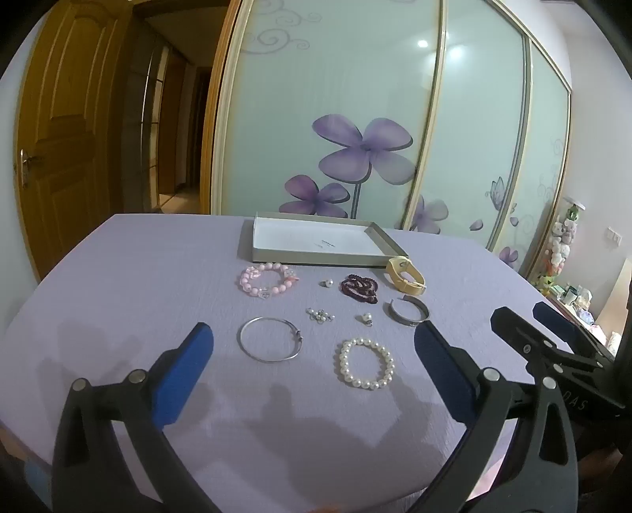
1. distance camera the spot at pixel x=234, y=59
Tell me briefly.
Approximately 58.8 centimeters.
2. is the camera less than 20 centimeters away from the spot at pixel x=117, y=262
nope
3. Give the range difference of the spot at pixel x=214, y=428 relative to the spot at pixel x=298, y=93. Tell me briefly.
-55.8 centimeters.
